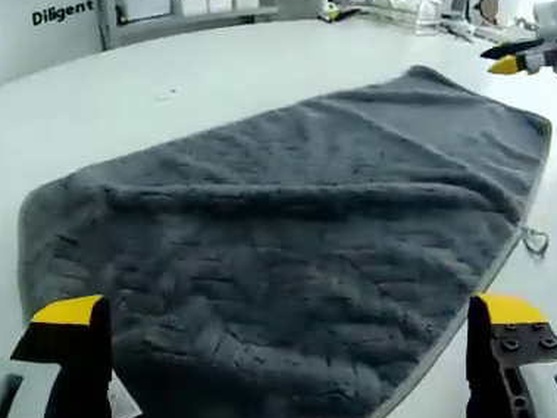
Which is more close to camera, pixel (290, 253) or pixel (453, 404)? pixel (453, 404)
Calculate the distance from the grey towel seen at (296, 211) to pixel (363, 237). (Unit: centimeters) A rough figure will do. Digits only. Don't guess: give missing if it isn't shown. 6
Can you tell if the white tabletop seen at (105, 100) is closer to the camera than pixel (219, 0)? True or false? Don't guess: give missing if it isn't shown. true
